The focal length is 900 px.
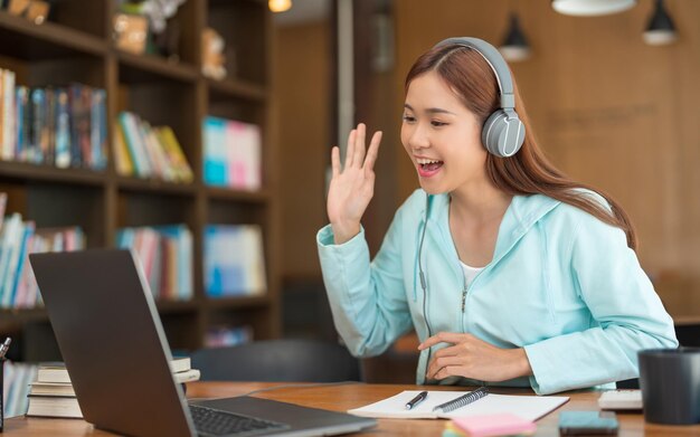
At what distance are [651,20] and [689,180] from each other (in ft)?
3.27

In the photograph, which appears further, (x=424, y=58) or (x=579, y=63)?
(x=579, y=63)

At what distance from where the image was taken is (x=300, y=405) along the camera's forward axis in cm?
147

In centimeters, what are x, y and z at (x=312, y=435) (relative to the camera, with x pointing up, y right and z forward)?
(-28, -5, 118)

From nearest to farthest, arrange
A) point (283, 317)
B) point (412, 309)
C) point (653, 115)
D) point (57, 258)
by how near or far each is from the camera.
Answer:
point (57, 258) < point (412, 309) < point (653, 115) < point (283, 317)

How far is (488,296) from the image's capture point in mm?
1706

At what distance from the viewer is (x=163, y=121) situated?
3.72 meters

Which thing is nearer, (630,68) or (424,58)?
(424,58)

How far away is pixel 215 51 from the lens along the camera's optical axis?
391 cm

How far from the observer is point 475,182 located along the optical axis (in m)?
1.80

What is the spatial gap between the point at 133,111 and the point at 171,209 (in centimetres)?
44

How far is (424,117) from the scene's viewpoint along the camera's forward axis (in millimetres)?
1712

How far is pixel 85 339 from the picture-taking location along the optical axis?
4.14 feet

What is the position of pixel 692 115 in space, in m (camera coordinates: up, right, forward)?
(0.63, 2.09, 5.52)

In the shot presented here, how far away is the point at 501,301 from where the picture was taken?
169cm

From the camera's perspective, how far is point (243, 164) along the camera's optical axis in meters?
4.03

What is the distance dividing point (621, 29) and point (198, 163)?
10.7ft

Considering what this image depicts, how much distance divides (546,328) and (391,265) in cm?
41

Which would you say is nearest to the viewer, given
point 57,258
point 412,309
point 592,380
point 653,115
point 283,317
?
point 57,258

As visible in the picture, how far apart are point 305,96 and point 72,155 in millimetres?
4841

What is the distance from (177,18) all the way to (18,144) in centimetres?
108

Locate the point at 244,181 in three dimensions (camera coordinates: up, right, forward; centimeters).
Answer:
(16, -47, 404)

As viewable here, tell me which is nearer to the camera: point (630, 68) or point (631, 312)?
point (631, 312)
